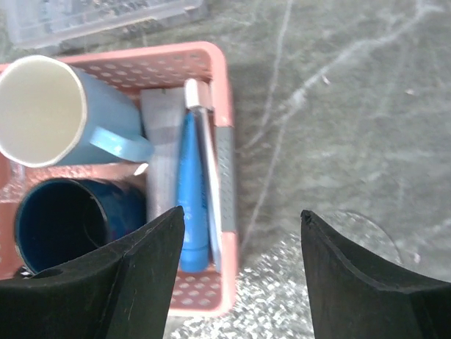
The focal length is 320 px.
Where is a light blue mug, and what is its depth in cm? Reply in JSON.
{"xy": [64, 121], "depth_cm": 26.5}
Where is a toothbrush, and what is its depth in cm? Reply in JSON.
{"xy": [195, 87], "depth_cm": 28.5}
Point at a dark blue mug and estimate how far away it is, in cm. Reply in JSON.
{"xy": [76, 213], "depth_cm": 31.6}
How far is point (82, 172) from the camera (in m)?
0.35
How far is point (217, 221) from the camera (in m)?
0.30
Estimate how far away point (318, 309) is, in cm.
10.6
